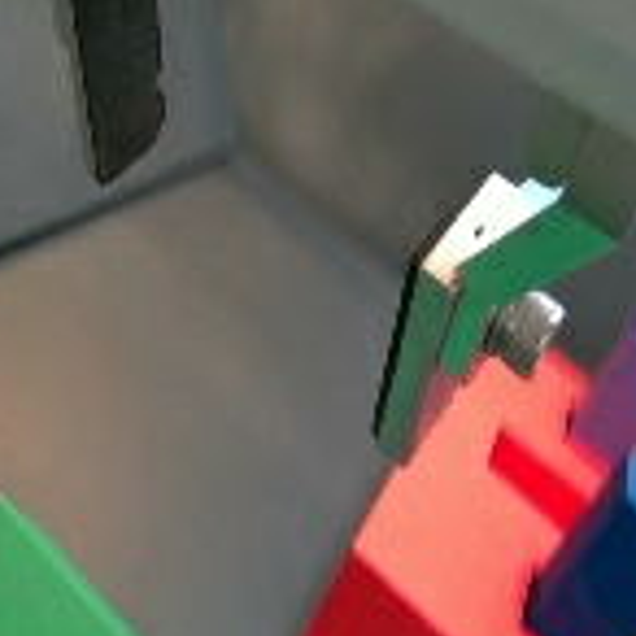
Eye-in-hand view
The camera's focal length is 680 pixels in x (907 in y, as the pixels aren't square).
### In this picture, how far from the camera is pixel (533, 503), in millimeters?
approx. 362 millimeters

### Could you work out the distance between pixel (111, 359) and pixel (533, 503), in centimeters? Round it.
approx. 22 centimeters

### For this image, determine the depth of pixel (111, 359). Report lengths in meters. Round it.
approx. 0.34 meters

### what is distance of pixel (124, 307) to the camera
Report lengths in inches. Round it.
approx. 15 inches

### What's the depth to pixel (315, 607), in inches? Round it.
approx. 12 inches

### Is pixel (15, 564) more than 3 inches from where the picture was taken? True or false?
true

